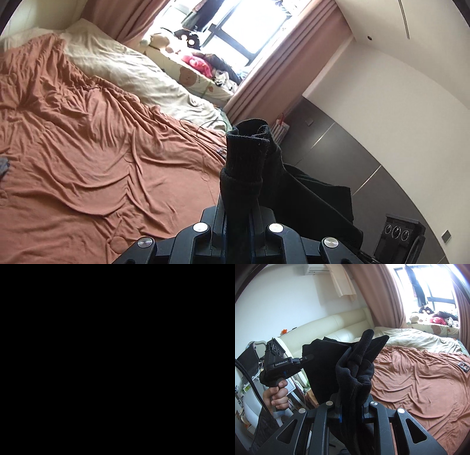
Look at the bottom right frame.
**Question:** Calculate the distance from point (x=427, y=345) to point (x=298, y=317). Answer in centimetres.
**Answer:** 171.0 cm

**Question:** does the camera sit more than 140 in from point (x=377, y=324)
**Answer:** no

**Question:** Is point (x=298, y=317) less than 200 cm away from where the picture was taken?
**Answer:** yes

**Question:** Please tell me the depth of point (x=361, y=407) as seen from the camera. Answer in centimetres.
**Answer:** 7.8 cm

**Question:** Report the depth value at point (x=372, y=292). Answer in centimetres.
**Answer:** 138.3 cm

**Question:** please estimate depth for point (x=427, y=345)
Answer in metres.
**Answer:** 0.834 m

